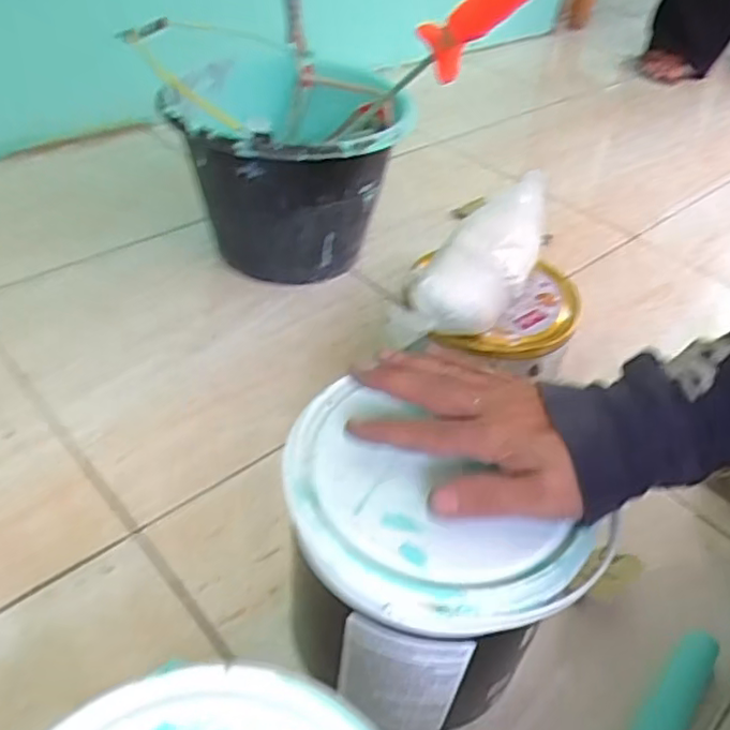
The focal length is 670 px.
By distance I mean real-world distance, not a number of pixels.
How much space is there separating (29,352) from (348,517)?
49.9 cm

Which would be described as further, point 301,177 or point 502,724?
point 301,177

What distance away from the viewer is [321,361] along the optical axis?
0.729 metres

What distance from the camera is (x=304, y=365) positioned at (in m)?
0.727

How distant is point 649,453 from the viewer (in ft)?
1.114

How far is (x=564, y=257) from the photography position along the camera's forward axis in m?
0.928

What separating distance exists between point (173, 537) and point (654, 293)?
2.251 feet

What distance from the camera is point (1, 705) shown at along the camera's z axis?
0.446m

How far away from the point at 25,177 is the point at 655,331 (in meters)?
0.932

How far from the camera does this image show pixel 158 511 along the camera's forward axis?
56.6 cm

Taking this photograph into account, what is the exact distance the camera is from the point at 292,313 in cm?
78.3

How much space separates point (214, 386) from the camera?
2.272ft

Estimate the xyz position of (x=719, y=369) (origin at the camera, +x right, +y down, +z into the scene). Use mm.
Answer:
(179, 2, 336)

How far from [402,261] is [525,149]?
1.685 ft

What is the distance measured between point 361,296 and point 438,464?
477 mm

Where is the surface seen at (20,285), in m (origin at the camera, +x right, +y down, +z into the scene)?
(-0.411, -0.095, 0.796)

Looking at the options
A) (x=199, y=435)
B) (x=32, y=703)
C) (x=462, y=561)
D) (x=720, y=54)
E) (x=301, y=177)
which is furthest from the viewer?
(x=720, y=54)

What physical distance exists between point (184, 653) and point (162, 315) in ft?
1.303

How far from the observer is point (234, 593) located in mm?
518

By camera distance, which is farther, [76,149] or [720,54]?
[720,54]

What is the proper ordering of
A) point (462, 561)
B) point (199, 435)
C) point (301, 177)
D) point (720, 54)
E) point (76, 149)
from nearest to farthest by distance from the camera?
point (462, 561) → point (199, 435) → point (301, 177) → point (76, 149) → point (720, 54)

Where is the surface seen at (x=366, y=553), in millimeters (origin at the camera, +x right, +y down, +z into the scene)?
(1, 96, 339)

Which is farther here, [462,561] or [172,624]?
[172,624]
